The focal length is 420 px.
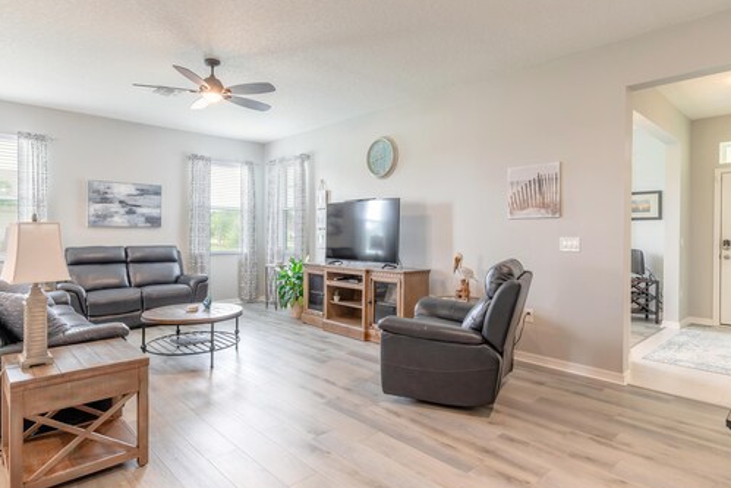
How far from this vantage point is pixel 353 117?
567cm

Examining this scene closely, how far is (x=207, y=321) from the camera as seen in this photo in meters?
3.73

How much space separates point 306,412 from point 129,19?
307 centimetres

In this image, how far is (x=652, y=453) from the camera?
2.33m

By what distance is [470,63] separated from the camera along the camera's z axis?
12.6ft

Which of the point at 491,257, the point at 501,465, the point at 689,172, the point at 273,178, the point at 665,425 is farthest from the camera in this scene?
the point at 273,178

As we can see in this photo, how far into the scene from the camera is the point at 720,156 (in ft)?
17.8

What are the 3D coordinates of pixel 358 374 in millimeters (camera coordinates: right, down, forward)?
(-60, 1102, 3613)

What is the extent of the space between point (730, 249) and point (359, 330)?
16.1 ft

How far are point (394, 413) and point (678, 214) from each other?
4.85 meters

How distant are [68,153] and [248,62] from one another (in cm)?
330

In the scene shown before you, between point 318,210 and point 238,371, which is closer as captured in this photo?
point 238,371

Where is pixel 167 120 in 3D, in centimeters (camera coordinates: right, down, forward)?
(-277, -174, 591)

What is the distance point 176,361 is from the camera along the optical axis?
13.0 ft

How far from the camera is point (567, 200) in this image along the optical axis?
366 centimetres

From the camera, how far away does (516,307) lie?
107 inches

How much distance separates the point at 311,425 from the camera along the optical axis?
8.72 ft

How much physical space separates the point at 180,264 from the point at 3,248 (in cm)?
197

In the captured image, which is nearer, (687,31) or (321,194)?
(687,31)

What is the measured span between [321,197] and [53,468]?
14.9ft

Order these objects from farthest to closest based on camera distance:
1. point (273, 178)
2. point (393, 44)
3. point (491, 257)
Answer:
1. point (273, 178)
2. point (491, 257)
3. point (393, 44)

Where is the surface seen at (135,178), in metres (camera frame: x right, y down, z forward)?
(-3.29, -0.95, 6.06)
